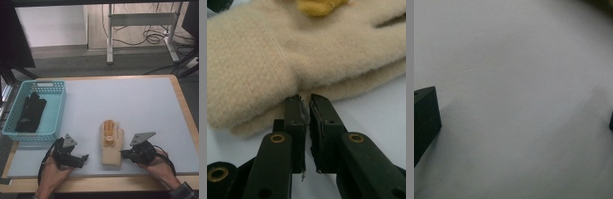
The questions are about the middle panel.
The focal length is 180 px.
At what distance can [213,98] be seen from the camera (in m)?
0.083

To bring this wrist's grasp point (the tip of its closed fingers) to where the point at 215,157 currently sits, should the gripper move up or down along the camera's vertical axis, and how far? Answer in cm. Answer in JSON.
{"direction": "down", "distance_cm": 2.7}

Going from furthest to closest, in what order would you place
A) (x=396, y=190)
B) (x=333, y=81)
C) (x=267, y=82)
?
1. (x=333, y=81)
2. (x=267, y=82)
3. (x=396, y=190)

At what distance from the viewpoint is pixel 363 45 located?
11.5 cm

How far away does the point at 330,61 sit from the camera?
0.103m

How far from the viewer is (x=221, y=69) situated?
87mm

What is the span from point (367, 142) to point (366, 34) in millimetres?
82

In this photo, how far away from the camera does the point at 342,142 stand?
7.1 centimetres

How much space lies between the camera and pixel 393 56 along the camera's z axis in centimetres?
11.8

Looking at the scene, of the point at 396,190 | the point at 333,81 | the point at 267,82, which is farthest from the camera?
the point at 333,81

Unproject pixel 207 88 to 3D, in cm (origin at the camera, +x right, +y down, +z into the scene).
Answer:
(-4.8, -0.6, 8.4)

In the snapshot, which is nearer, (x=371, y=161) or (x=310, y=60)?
(x=371, y=161)

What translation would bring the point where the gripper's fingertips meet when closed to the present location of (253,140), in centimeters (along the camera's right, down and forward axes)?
(-2.8, 1.7, -1.2)

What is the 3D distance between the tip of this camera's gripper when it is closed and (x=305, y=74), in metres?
0.025

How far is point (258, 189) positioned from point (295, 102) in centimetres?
5.2

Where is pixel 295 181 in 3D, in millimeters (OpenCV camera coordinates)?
(-6, 41, 89)

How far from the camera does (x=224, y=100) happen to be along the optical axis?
0.083m

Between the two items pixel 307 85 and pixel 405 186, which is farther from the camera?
pixel 307 85

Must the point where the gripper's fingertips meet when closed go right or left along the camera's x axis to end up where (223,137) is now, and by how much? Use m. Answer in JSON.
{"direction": "left", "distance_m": 0.048}

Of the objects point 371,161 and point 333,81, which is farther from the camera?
point 333,81

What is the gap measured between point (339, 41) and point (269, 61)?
49 mm

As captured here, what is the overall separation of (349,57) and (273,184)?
82 mm

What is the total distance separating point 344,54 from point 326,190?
7.5 centimetres

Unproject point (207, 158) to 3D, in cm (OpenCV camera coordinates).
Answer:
(-5.8, 3.4, 10.0)

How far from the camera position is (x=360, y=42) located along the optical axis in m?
0.117

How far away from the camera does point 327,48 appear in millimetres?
110
